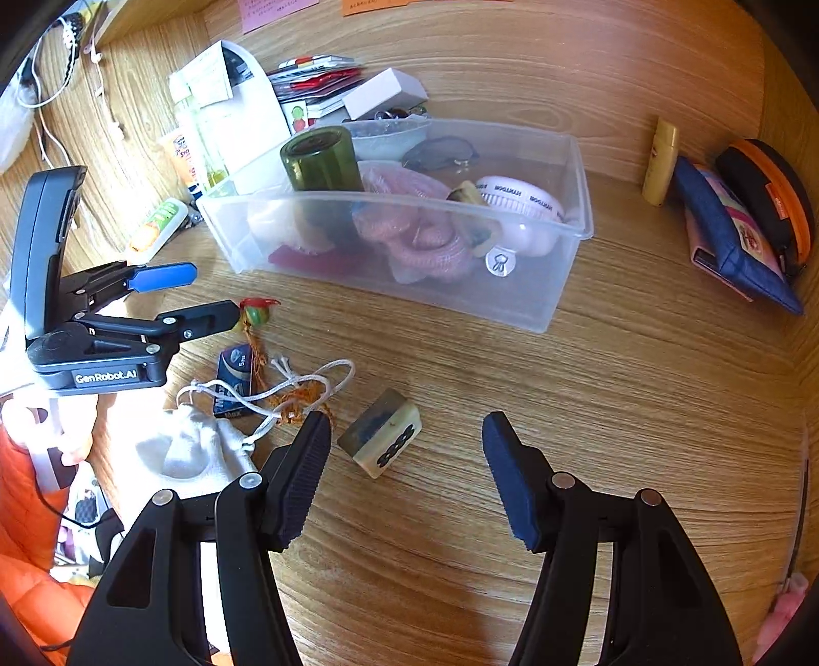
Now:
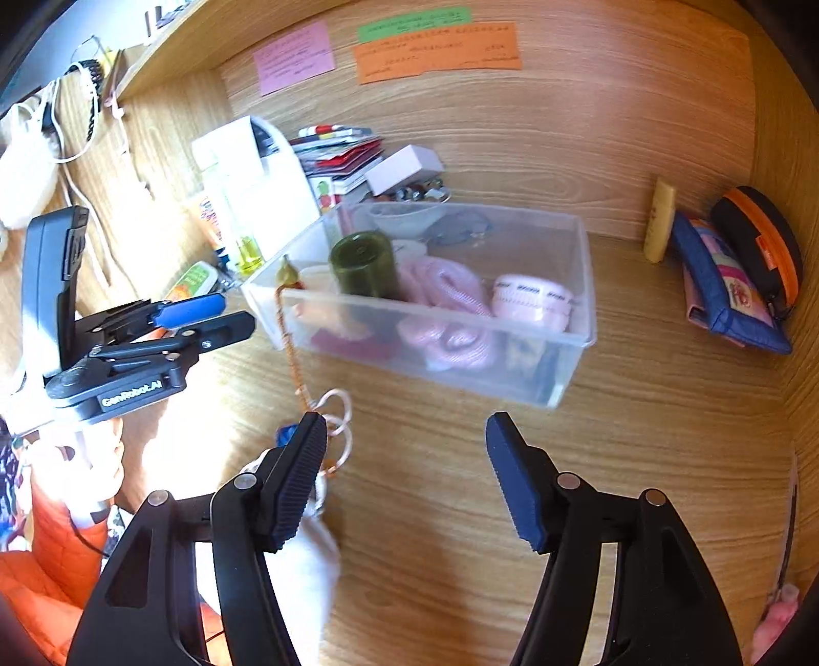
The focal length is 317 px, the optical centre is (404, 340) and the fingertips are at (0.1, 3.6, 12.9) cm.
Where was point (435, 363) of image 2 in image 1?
[403, 273]
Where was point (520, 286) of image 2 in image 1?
[498, 187]
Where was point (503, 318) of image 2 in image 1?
[474, 204]
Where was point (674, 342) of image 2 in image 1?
[679, 282]
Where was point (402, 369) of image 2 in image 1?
[366, 285]
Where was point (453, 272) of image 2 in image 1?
[428, 184]
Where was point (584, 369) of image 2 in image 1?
[577, 295]
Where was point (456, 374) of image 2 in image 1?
[427, 288]
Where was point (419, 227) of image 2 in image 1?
[398, 151]
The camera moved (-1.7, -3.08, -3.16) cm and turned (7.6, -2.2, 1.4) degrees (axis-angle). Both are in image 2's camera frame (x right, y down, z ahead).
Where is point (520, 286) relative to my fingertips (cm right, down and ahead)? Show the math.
Match in image 1: (498, 187)
Lens distortion: too large to triangulate
Depth by eye ≈ 19.9 cm
Right of the camera ≈ 7.7 cm
Down from the camera ≈ -3.6 cm
Offset = (right, down, depth) − fingertips = (7.7, -3.6, 19.9) − (0.1, 3.6, 12.9) = (7.6, -7.2, 7.0) cm
Between the fingers? no
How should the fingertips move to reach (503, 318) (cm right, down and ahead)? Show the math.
Match in image 1: (474, 204)
Lens distortion: too large to triangulate
Depth by eye ≈ 20.5 cm
Right of the camera ≈ 6.6 cm
Down from the camera ≈ -1.5 cm
Offset = (right, down, depth) − fingertips = (6.6, -1.5, 20.5) − (0.1, 3.6, 12.9) = (6.5, -5.1, 7.6) cm
Between the fingers? no
